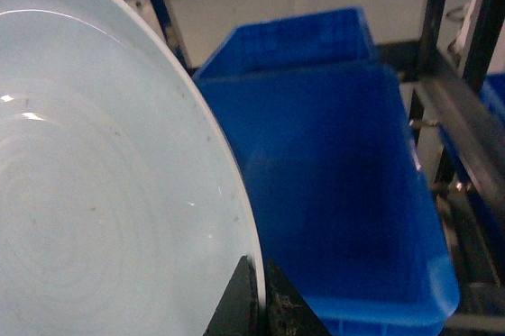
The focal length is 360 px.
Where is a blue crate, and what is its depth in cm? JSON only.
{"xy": [309, 40], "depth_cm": 96.1}
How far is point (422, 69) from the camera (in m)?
0.918
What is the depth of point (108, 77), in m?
0.104
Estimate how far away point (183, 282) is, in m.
0.113
